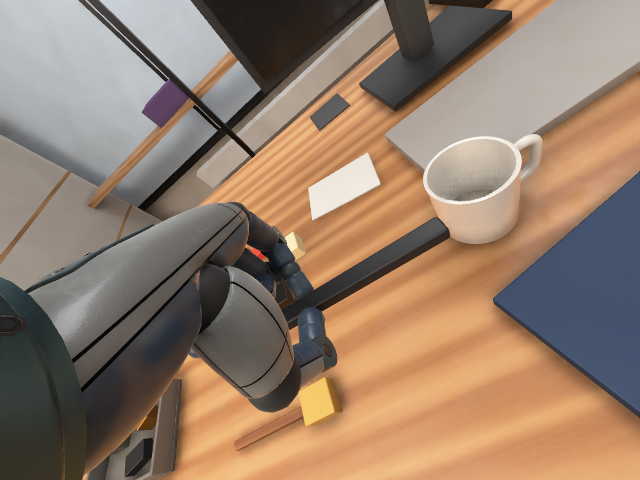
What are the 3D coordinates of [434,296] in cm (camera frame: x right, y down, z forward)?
(14.3, 7.1, 31.7)

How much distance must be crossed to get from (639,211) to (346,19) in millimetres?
528

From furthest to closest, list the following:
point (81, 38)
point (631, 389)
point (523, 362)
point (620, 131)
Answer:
point (81, 38)
point (620, 131)
point (523, 362)
point (631, 389)

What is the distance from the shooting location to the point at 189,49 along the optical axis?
186.0 centimetres

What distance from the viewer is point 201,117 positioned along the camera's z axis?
217.9 centimetres

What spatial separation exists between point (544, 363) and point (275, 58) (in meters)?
0.634

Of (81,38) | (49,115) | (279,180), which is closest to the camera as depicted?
(279,180)

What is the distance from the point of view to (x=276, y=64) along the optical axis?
524 millimetres

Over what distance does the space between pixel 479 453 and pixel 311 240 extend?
36.1 cm

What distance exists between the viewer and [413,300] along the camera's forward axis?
1.080 ft

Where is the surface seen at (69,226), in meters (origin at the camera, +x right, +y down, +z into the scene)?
(-1.698, -0.092, 1.719)

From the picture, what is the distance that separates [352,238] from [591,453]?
1.085ft

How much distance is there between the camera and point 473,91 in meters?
0.419

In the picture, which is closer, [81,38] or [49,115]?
[81,38]

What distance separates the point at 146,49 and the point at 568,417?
201.0cm

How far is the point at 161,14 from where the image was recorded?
170.1 centimetres

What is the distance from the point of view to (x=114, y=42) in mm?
1728

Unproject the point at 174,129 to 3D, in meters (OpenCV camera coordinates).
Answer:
(-1.253, -0.951, 2.183)

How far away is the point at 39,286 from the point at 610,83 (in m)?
0.529

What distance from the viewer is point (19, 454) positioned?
0.109ft

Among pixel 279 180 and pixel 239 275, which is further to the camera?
pixel 279 180

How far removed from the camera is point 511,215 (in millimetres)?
279

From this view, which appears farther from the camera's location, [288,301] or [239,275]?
[288,301]
